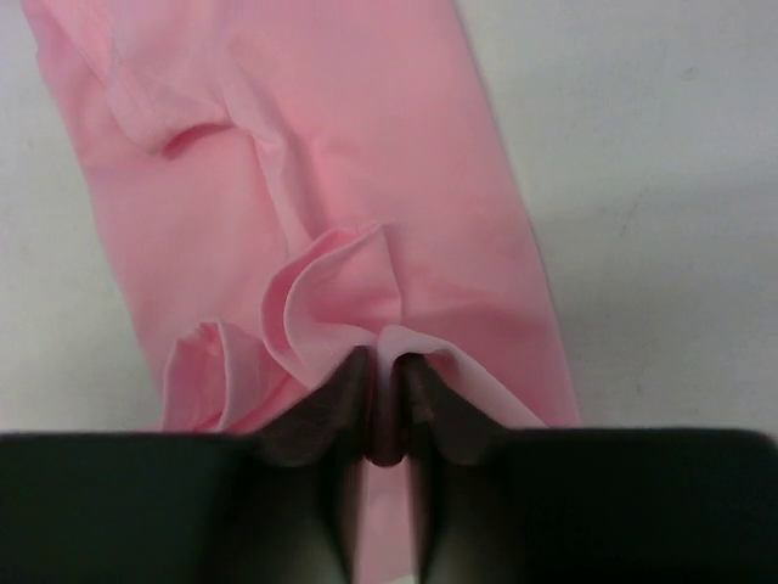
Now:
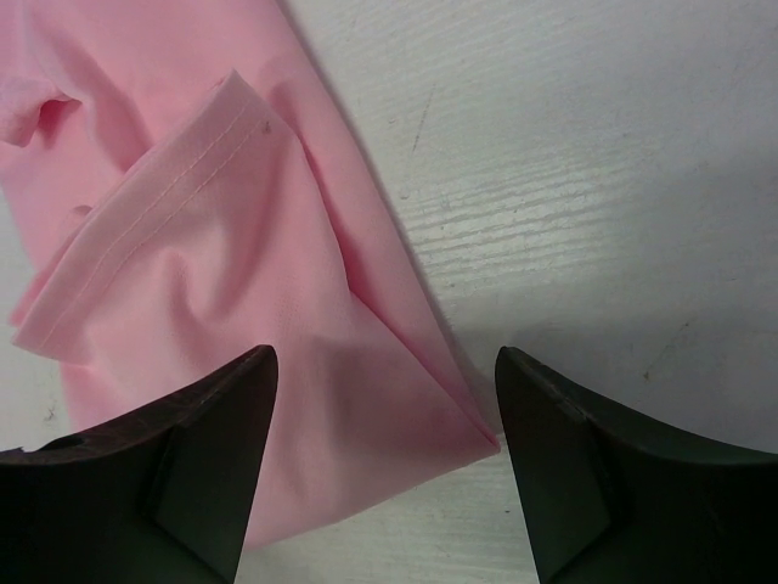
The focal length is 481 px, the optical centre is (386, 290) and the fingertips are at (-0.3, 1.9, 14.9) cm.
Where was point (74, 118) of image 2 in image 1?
[214, 140]
